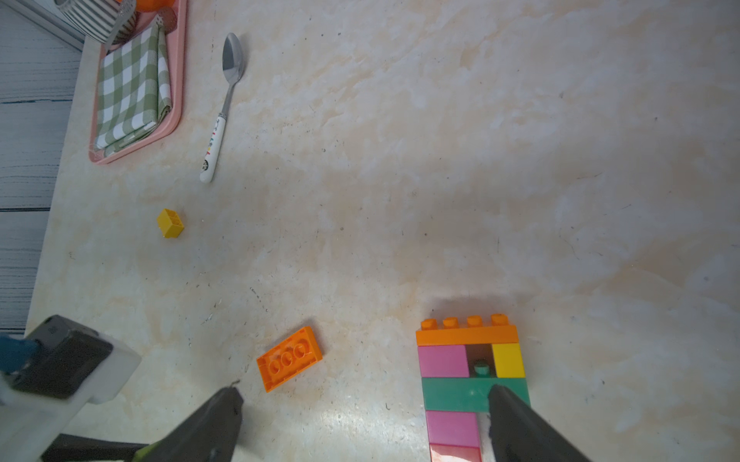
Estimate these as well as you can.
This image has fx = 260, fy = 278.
If the loose orange brick at <288, 358> is tapped gently on its right side as the camera sees it, so it shifts a bit, are the yellow brick at <171, 223> and the loose orange brick at <288, 358> further apart or closer together afterwards?
[A] further apart
[B] closer together

B

If this photo were flipped vertically, which side of the loose orange brick at <288, 358> would the yellow brick at <171, 223> appear on, left or right?
[A] right
[B] left

B

Which side of the photo, top or bottom, should a crop start from so that the yellow brick at <171, 223> disappears before the loose orange brick at <288, 358>?
[A] bottom
[B] top

B

